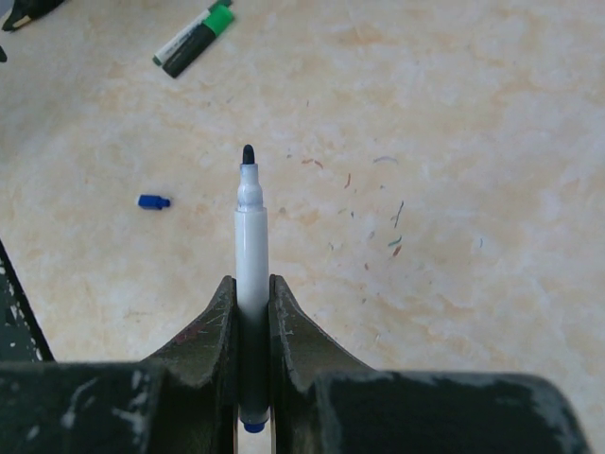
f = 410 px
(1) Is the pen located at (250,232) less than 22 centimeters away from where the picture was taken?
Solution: Yes
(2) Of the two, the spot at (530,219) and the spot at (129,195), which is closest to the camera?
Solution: The spot at (530,219)
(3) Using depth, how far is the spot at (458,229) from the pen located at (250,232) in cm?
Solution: 26.6 centimeters
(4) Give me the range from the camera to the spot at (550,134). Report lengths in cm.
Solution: 34.6 centimeters
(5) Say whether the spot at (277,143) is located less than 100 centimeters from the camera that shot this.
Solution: Yes
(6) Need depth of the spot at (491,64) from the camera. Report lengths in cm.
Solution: 38.3 centimeters
